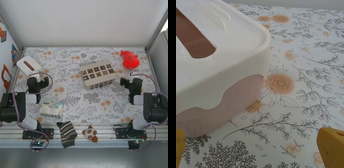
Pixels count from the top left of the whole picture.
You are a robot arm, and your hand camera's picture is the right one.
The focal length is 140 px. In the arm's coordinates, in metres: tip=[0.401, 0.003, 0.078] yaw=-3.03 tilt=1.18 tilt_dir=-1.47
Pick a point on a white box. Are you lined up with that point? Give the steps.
White box: pixel (200, 63)
Going straight down, the gripper lands at: (249, 160)
Gap right in the picture ≈ -0.040 m
Gap up in the picture ≈ 0.052 m
Picture right, in the arm's axes = (cos(yaw), sin(yaw)) = (cos(-3.03), sin(-3.03)) = (-0.994, -0.111)
Picture up, in the arm's axes = (-sin(yaw), cos(yaw)) = (0.111, -0.994)
Move = gap right × picture right + gap up × picture up = -0.040 × (-0.994, -0.111) + 0.052 × (0.111, -0.994) = (0.046, -0.047) m
New position = tip + move = (0.401, 0.003) + (0.046, -0.047) = (0.447, -0.044) m
Length of the move = √(0.046² + (-0.047)²) = 0.066 m
Lined up (within 0.02 m)? 0.066 ≥ 0.02, so no
